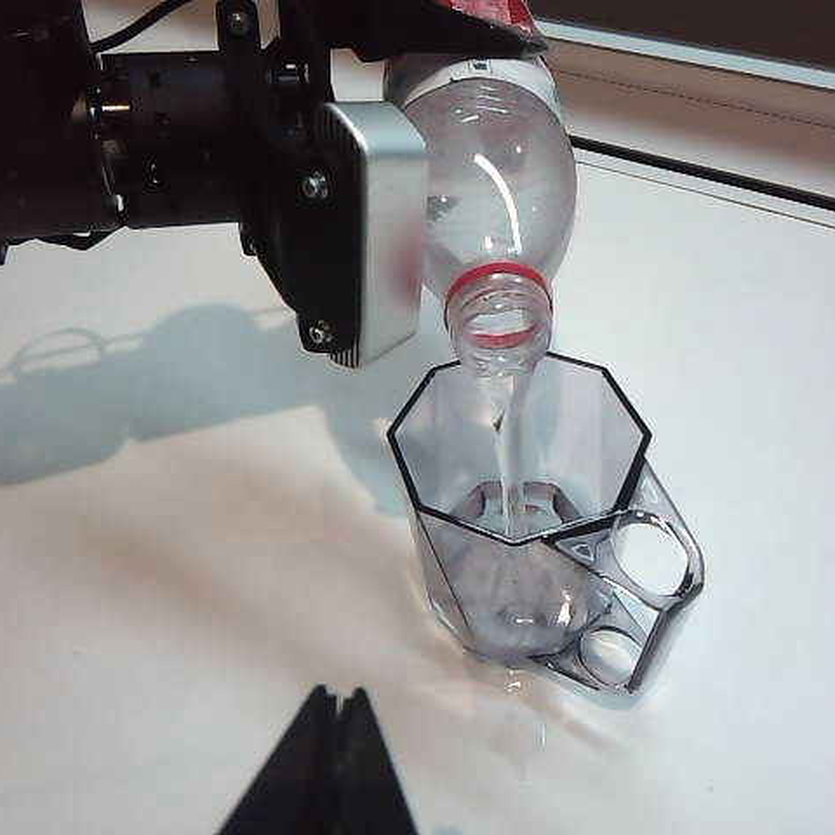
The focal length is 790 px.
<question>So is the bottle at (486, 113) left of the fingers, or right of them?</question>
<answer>I'm going with right.</answer>
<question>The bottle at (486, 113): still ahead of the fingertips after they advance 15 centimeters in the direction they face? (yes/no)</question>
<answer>Yes</answer>
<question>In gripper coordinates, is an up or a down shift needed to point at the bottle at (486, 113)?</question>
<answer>Move up.</answer>
